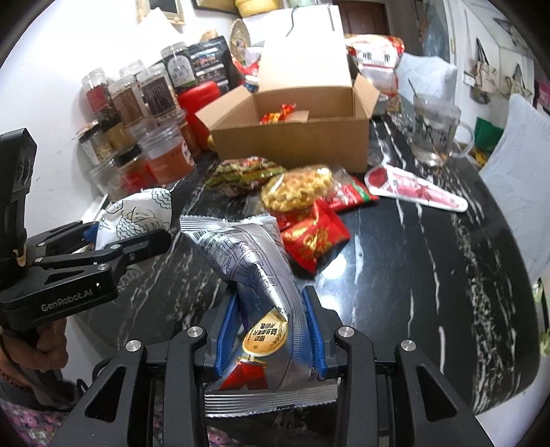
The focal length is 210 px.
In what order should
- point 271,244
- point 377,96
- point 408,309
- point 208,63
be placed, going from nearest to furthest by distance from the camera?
1. point 271,244
2. point 408,309
3. point 377,96
4. point 208,63

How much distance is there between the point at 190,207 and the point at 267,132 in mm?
164

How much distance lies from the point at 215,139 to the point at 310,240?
0.23 m

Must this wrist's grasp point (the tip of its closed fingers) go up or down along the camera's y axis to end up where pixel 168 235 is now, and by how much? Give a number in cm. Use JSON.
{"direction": "up", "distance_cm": 3.6}

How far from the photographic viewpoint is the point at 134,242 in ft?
0.40

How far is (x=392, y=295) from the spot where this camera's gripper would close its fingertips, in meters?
0.12

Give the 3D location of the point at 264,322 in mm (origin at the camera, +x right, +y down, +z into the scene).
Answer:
(-3, 36, 81)

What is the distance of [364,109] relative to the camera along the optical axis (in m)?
0.25

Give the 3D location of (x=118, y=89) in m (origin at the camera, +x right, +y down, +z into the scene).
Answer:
(-0.286, -0.274, 0.248)

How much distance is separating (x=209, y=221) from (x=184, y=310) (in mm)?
132

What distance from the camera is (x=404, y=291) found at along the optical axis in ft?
0.54

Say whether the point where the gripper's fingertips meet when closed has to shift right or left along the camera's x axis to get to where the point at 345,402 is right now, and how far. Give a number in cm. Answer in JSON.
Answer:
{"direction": "right", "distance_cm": 2.0}

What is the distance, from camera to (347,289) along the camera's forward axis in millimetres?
181

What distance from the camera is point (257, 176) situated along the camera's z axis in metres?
0.27

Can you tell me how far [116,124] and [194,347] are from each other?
47.8 cm

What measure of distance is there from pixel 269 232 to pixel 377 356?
0.09 meters

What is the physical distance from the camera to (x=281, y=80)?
408 millimetres

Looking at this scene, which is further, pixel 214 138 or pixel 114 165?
pixel 114 165

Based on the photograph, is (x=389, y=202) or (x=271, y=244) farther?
(x=389, y=202)

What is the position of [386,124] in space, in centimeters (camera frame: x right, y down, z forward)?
(27.4, -26.0, 39.7)

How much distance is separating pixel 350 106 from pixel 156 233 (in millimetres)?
471

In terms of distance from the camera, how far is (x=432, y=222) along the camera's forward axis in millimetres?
204

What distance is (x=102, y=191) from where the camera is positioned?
340 millimetres

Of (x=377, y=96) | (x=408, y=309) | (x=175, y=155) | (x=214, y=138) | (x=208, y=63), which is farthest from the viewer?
(x=208, y=63)

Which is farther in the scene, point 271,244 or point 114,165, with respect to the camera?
point 114,165

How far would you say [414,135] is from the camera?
273mm

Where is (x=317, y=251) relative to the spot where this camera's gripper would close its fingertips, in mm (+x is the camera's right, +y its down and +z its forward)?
(42, -21, 60)
